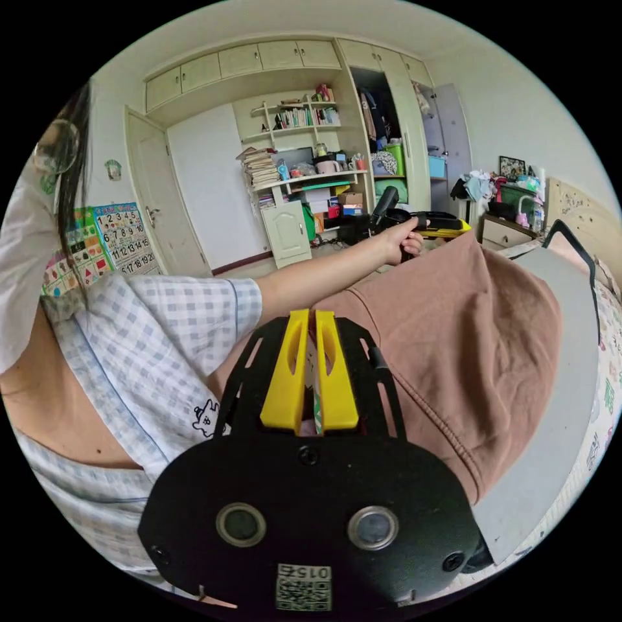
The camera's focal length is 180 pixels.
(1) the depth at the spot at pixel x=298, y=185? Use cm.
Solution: roughly 173.4 cm
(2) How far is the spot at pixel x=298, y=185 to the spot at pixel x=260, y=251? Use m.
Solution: roughly 1.102 m
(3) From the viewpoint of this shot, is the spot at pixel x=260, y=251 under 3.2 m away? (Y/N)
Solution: Y
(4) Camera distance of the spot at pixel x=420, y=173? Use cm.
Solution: roughly 165.2 cm
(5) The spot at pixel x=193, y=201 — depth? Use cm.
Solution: roughly 183.7 cm
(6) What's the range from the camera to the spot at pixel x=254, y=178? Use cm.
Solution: roughly 148.5 cm
